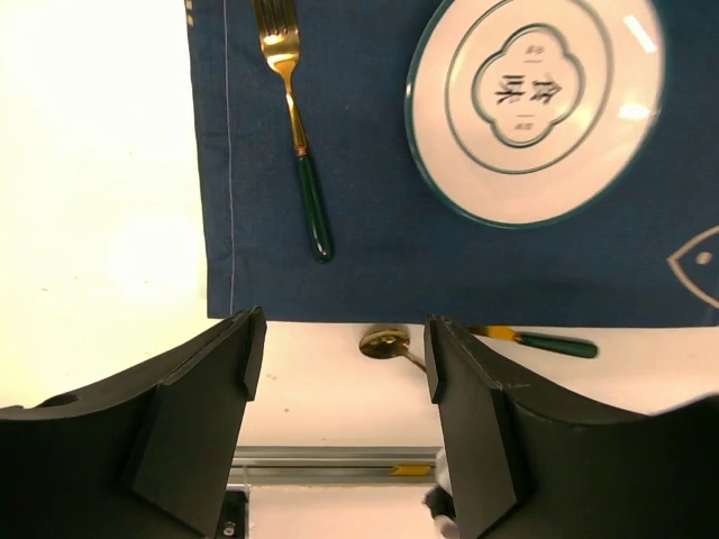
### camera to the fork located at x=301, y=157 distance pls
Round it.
approx. 31 centimetres

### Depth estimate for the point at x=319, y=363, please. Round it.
approx. 39 centimetres

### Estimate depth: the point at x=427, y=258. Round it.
approx. 35 centimetres

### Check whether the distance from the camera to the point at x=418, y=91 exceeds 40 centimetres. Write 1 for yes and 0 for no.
0

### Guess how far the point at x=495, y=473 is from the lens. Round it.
approx. 8 centimetres

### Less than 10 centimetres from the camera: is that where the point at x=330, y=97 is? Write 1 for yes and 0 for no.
0

